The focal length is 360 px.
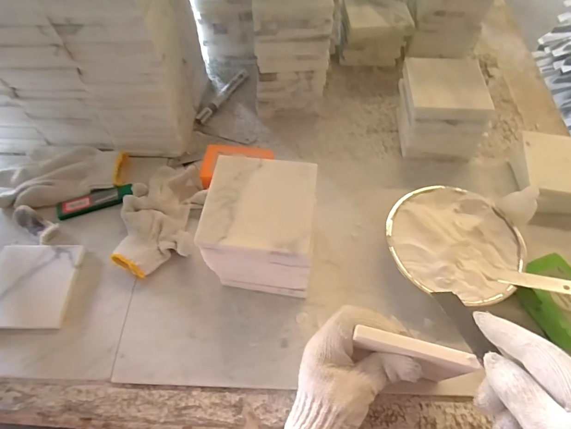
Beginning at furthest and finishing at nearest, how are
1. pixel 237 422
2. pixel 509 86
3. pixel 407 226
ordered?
pixel 509 86, pixel 407 226, pixel 237 422

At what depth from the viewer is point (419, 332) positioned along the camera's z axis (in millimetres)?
399

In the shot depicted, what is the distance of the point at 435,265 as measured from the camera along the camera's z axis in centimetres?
39.5

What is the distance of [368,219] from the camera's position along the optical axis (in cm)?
48.0

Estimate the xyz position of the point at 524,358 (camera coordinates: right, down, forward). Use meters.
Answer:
(0.170, 0.103, 0.259)

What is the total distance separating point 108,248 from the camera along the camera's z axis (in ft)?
1.490

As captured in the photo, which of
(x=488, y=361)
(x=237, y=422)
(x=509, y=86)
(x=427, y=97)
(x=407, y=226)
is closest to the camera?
(x=488, y=361)

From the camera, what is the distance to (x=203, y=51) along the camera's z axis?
2.133 ft

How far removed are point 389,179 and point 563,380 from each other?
1.076ft

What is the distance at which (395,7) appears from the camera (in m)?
0.600

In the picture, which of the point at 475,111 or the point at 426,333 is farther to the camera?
the point at 475,111

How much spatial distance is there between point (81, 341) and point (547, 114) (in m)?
0.752

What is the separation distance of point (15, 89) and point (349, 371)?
20.57 inches

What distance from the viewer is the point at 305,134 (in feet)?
1.889

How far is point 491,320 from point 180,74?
1.586 feet

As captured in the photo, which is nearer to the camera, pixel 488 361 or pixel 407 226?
pixel 488 361

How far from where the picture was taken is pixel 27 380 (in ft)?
1.279

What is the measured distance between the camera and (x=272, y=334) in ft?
1.323

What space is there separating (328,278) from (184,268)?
174 mm

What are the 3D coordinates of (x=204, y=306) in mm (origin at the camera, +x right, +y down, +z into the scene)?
(-94, 106, 420)

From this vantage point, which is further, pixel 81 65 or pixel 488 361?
pixel 81 65

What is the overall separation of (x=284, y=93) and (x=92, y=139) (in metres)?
0.292

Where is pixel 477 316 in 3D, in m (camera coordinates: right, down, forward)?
(0.156, 0.083, 0.295)
